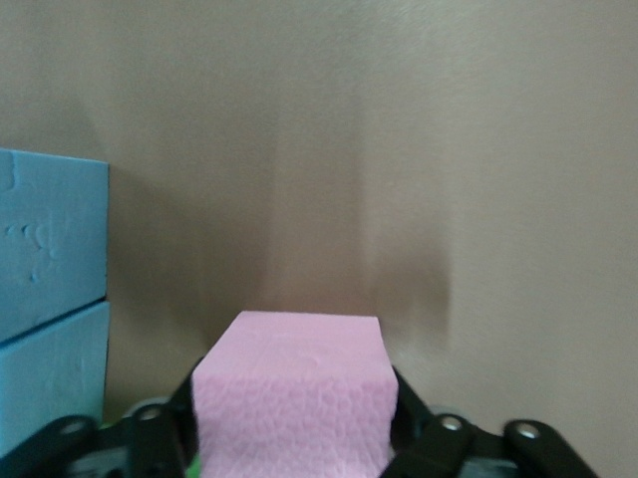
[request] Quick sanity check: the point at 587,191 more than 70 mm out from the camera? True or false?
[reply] True
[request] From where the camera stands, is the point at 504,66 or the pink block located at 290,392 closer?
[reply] The pink block located at 290,392
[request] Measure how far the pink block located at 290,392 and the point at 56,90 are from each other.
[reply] 159 mm
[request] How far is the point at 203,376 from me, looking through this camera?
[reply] 110 mm
